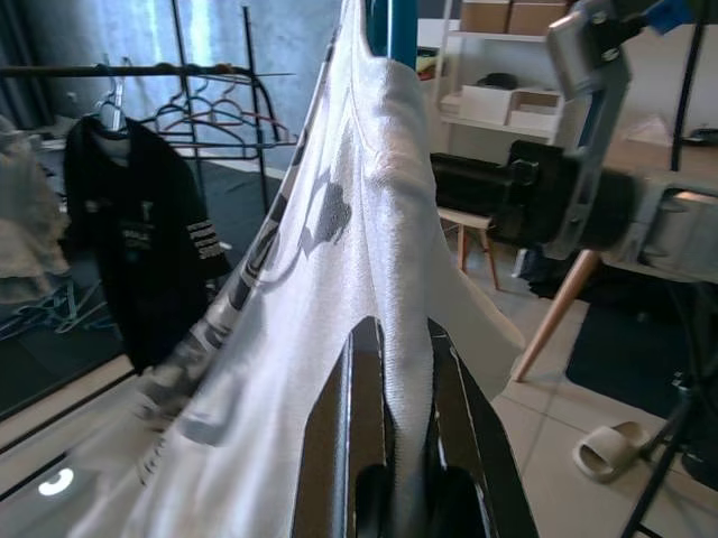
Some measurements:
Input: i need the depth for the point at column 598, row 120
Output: About 24.2 cm.
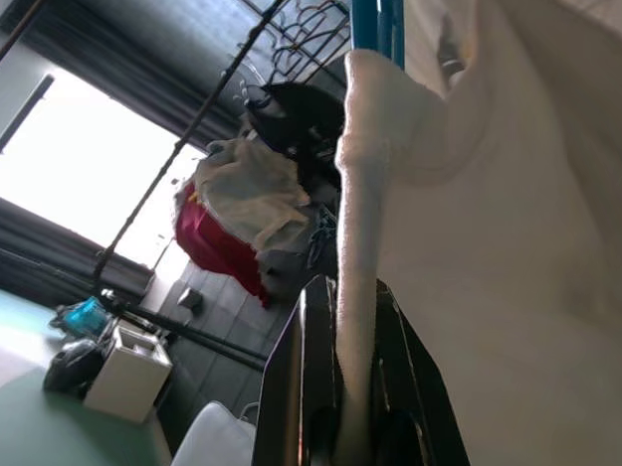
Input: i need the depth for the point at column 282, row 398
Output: About 6.8 cm.
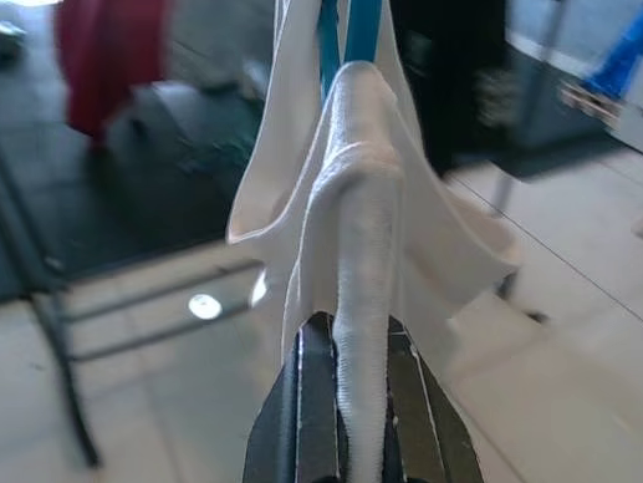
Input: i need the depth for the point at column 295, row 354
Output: About 7.7 cm.
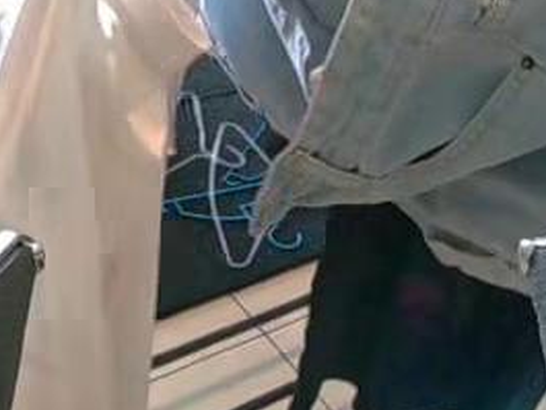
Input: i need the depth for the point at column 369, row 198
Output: About 44.7 cm.
